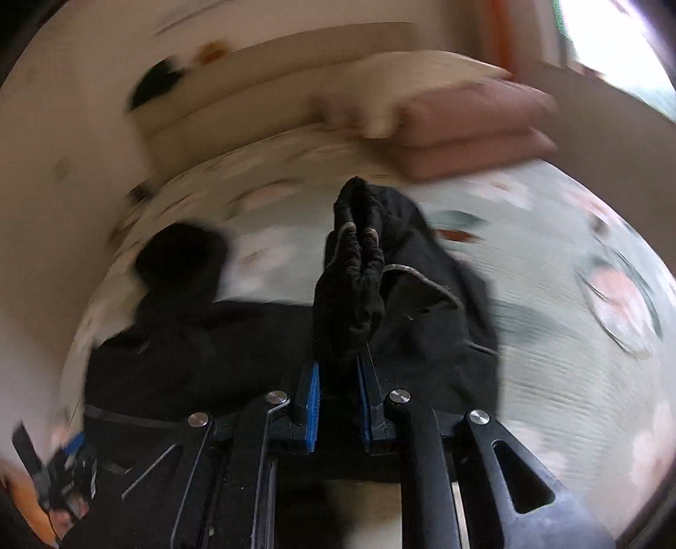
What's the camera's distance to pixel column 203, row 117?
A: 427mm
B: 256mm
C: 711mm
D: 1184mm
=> D
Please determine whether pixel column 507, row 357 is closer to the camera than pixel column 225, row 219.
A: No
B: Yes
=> B
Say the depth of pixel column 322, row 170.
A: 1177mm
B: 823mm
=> B
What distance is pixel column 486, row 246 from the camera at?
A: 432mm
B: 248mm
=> A
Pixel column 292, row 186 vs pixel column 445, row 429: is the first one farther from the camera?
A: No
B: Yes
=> B
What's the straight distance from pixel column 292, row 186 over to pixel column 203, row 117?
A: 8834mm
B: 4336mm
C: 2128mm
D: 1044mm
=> D
